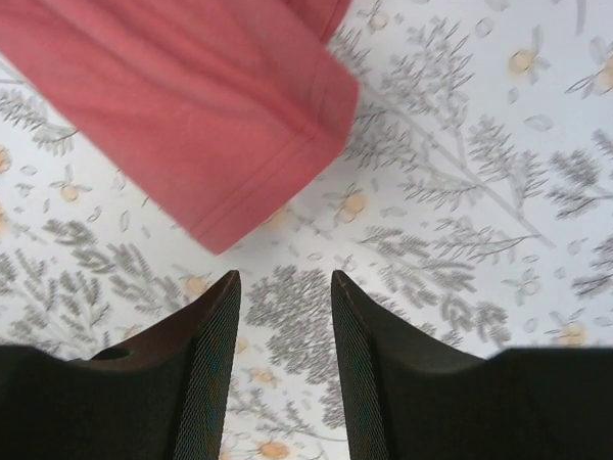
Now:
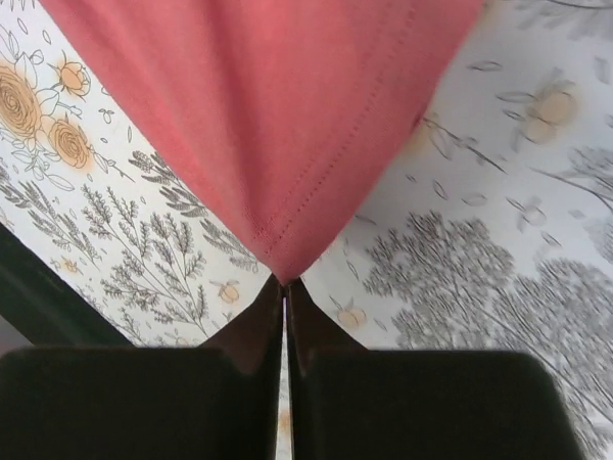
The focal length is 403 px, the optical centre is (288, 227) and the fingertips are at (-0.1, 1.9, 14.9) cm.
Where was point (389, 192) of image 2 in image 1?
[261, 253]
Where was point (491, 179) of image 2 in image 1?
[323, 244]
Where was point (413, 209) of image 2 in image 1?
[277, 263]
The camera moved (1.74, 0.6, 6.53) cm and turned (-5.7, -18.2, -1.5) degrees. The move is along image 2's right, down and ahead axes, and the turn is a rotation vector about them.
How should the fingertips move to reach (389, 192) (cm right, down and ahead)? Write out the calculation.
In image 1: (261, 253)
Lens distortion: small
Corrected for the turn = (261, 253) rotated by (5.7, 18.2, 1.5) degrees = (391, 214)
Shift in y = 214 − 192 = 22 px
Pixels from centre = 214 − 227 = -13 px
Depth = (focal length × move down − pixels from centre × move ahead) ÷ shift = (403 × 0.6 − (-13) × 6.53) ÷ 22 = (241.8 − (-84.89)) ÷ 22 = 326.69 ÷ 22 = 14.8 cm
Right of the camera = (x − centre x) × depth ÷ focal length = (389 − 288) × 14.8 ÷ 403 = 3.7 cm
Down from the camera = (y − centre y) × depth ÷ focal length = (192 − 227) × 14.8 ÷ 403 = -1.3 cm
From the fingertips = (right, down, depth) − fingertips = (3.7, -1.3, 14.8) − (-0.1, 1.9, 14.9) = (3.8, -3.2, -0.1) cm
Would the fingertips close on that exact spot? no
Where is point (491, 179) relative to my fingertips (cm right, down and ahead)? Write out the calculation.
In image 1: (323, 244)
Lens distortion: small, but the shift is too small to rely on once the turn is undone
Depth by eye ≈ 13.8 cm
Right of the camera = (x − centre x) × depth ÷ focal length = (491 − 288) × 13.8 ÷ 403 = 7.0 cm
Down from the camera = (y − centre y) × depth ÷ focal length = (179 − 227) × 13.8 ÷ 403 = -1.6 cm
From the fingertips = (right, down, depth) − fingertips = (7.0, -1.6, 13.8) − (-0.1, 1.9, 14.9) = (7.1, -3.5, -1.1) cm
Would the fingertips close on that exact spot? no
